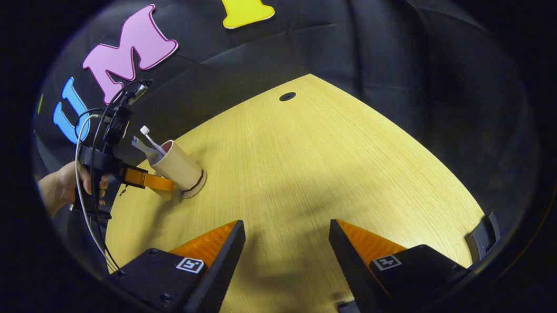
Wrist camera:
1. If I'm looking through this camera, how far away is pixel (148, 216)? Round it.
Somewhere near 34 cm.
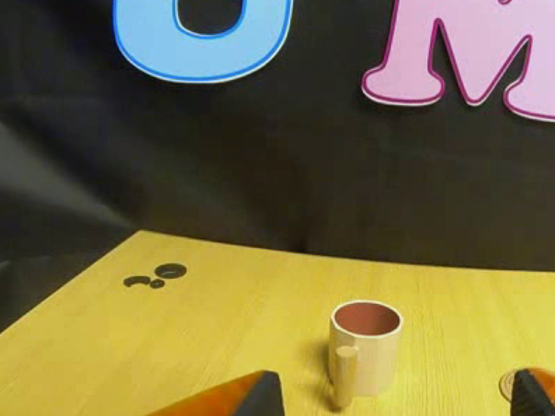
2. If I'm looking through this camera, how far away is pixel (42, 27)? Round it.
Somewhere near 65 cm.
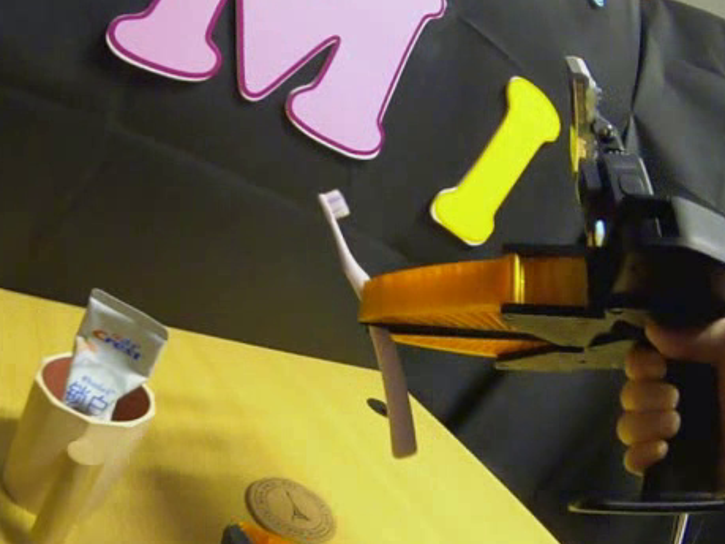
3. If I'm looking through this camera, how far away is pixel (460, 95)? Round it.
Somewhere near 67 cm.
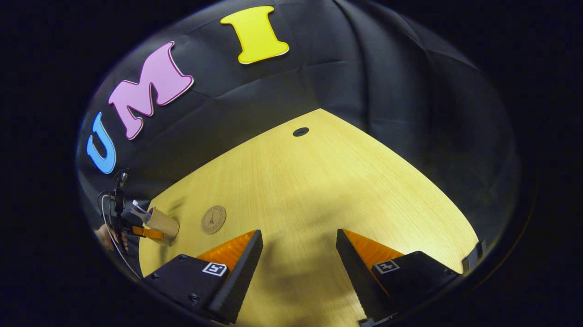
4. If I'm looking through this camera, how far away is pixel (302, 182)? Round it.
Somewhere near 30 cm.
